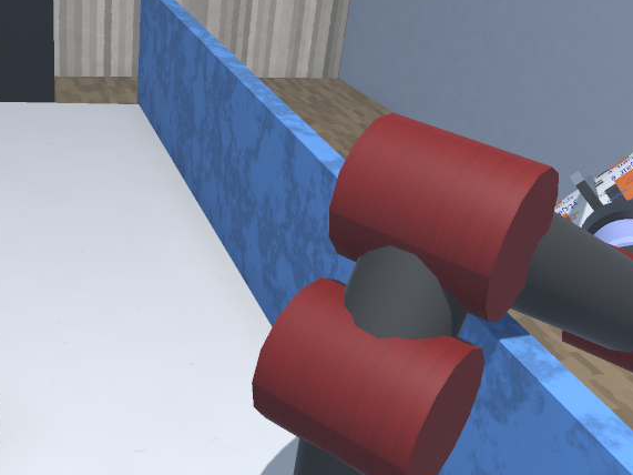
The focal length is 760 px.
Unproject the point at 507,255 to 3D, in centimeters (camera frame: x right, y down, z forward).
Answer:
(7.3, 0.7, 28.7)

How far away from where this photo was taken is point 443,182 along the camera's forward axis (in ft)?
0.95

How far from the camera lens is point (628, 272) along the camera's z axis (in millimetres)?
384

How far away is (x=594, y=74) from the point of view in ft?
8.71

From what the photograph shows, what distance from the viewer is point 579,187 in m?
0.61

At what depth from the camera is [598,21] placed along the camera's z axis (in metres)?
2.62

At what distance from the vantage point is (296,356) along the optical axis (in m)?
0.30

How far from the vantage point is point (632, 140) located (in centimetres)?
254.2

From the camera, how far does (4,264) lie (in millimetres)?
680

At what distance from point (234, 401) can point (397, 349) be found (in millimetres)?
290

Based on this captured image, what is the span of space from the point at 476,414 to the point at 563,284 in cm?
8.3

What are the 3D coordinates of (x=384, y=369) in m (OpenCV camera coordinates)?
(0.026, 0.050, 0.287)

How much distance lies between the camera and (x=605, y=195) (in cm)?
69.4

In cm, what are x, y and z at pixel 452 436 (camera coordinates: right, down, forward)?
(5.9, 8.5, 32.3)
